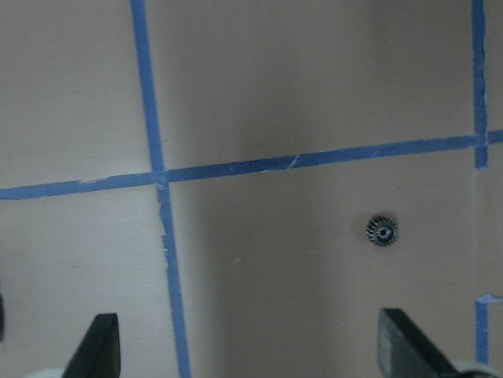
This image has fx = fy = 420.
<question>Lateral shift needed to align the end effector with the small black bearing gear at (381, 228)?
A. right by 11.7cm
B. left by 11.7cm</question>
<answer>A. right by 11.7cm</answer>
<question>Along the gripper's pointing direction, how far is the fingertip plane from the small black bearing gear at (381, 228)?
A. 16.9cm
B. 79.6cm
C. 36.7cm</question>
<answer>A. 16.9cm</answer>
